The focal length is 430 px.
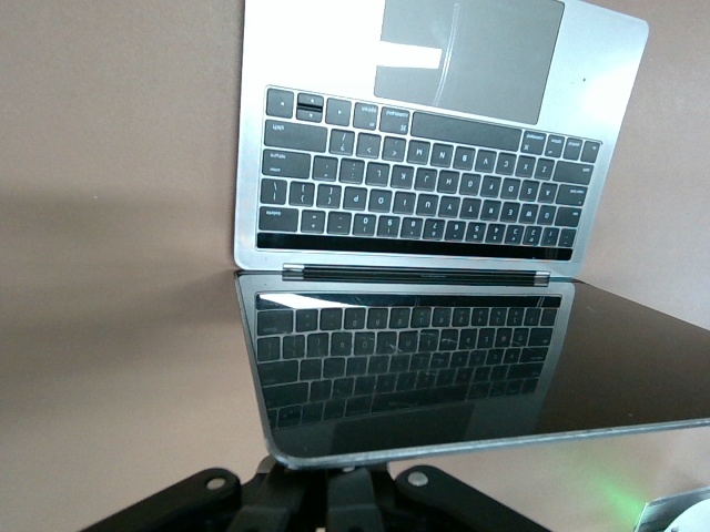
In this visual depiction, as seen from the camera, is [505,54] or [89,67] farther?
[505,54]

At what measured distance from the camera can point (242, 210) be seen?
281 millimetres

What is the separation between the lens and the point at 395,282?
31.6 centimetres

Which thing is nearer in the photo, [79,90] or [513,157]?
[79,90]

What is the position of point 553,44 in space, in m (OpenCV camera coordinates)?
(0.142, -0.165, 0.311)

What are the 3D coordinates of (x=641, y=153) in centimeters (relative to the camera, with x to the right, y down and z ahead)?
(24.9, -10.3, 37.4)

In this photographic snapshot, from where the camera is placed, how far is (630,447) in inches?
20.50

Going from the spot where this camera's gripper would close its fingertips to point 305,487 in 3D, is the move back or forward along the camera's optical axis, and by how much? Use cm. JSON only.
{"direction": "back", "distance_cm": 5.3}

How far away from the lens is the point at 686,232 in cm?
42.3

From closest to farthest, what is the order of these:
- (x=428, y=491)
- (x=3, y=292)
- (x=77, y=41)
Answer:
(x=428, y=491)
(x=77, y=41)
(x=3, y=292)

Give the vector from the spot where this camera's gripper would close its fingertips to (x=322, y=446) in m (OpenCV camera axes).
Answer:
(0.000, -0.010, -0.037)

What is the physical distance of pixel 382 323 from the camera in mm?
231

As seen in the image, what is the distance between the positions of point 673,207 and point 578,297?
0.570 feet

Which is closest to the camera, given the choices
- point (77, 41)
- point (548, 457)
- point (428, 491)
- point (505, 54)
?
point (428, 491)

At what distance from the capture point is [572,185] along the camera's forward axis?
358 mm

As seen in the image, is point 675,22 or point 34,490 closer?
point 34,490

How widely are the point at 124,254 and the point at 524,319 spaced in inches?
9.99

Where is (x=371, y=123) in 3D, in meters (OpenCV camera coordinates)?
(0.008, -0.099, 0.288)

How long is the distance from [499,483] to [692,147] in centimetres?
38.5

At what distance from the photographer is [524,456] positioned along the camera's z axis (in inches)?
18.22

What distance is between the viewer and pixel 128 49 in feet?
0.784

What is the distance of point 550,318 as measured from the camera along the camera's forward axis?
0.879 feet

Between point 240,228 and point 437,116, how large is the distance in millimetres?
157

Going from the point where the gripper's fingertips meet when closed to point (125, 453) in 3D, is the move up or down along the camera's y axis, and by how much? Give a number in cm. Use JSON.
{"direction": "down", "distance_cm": 7.5}

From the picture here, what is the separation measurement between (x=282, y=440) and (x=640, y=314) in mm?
273

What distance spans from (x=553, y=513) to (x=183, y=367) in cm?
47.4

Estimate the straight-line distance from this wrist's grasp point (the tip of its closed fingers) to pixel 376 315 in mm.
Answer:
89
